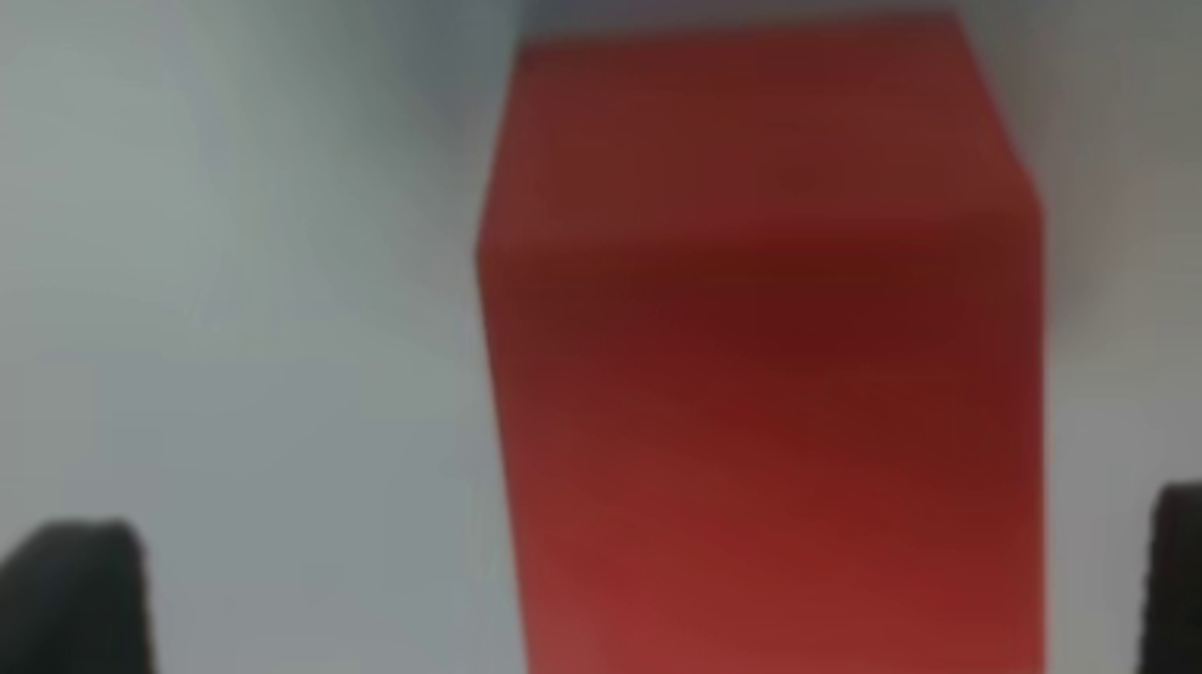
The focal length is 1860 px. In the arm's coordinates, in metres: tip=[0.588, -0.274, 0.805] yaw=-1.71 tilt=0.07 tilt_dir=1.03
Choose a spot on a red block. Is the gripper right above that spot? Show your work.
Red block: at (765, 364)
Spot straight below the gripper: (629, 475)
Offset right in the image ≈ 0.009 m
Offset up in the image ≈ 0.009 m
Image right, in the arm's axes = (cos(yaw), sin(yaw)) = (cos(-1.71), sin(-1.71)) = (-0.139, -0.990)
Image up, in the arm's axes = (-sin(yaw), cos(yaw)) = (0.990, -0.139)
Move = offset right * image right + offset up * image up = 0.009 * (-0.139, -0.990) + 0.009 * (0.990, -0.139) = (0.008, -0.010) m
Target = tip + move = (0.588, -0.274) + (0.008, -0.010) = (0.596, -0.284) m
Distance to move = sqrt(0.008^2 + (-0.010)^2) = 0.013 m
Lined up (within 0.02 m)? 0.013 < 0.02, so yes
